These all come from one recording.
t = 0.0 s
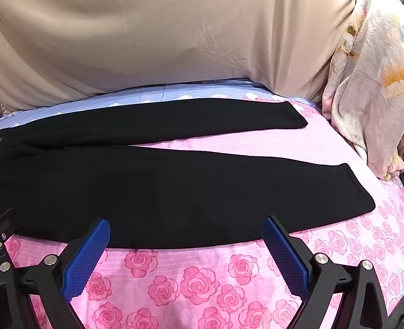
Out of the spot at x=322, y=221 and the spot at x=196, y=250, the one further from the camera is the spot at x=322, y=221.
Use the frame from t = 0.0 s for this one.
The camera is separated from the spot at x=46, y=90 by 41.8 centimetres.
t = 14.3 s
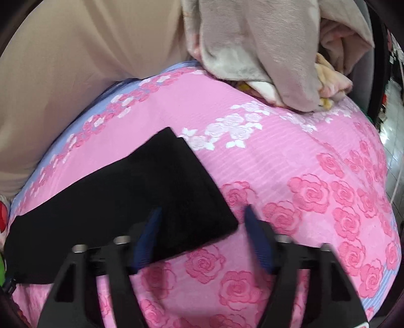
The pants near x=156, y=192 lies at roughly 14.0 centimetres from the camera.
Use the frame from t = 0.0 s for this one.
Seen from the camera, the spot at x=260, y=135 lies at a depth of 36.9 centimetres.
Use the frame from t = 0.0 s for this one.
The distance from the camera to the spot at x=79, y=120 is 31.2 centimetres.
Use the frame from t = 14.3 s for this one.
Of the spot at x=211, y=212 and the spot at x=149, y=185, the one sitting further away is the spot at x=149, y=185.
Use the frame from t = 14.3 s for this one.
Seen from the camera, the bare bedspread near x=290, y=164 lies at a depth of 12.8 centimetres.
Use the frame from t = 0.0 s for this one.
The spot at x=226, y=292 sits 15.3 centimetres from the camera.
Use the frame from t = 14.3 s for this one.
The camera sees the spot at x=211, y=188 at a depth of 12.8 centimetres.
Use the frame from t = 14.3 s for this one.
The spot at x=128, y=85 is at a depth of 38.6 centimetres.
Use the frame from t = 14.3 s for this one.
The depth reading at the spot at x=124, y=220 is 13.2 centimetres.
